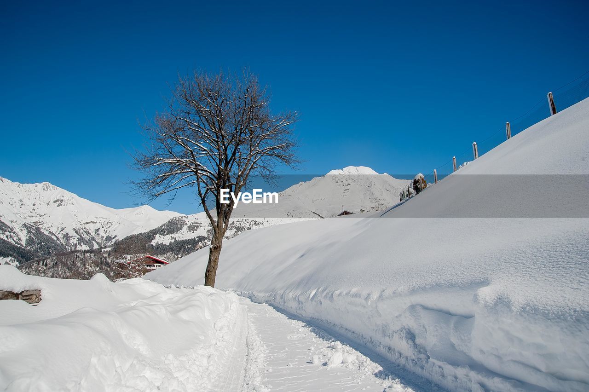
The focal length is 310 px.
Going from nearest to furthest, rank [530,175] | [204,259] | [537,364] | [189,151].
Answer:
[537,364], [530,175], [189,151], [204,259]

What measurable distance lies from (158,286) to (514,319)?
329 inches

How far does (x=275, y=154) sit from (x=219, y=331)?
908cm

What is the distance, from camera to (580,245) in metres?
3.86

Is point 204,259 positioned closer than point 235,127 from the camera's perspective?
No

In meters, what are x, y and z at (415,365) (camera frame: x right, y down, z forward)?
(1.68, 2.35, 4.28)

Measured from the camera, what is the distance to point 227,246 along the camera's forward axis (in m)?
33.1

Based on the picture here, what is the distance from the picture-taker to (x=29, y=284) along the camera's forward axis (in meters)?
4.24

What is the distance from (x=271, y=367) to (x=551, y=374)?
3360 mm

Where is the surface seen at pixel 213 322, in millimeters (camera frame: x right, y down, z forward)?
(-1888, 2964, 7219)

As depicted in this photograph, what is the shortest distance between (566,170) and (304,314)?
7.45 metres

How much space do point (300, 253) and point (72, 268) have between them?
6463cm

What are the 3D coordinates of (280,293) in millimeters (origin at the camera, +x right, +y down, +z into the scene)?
(-575, 4126, 13086)

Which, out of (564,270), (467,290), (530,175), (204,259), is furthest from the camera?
(204,259)

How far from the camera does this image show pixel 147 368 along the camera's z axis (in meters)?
3.41

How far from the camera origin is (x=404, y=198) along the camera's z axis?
23.6 m

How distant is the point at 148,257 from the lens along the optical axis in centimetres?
4384

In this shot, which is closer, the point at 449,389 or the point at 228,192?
the point at 449,389

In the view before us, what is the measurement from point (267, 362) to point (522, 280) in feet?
12.3

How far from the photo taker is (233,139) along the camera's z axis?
13.3m

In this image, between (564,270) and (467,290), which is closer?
(564,270)

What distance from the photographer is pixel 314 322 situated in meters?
8.30

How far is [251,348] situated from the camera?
5.66m
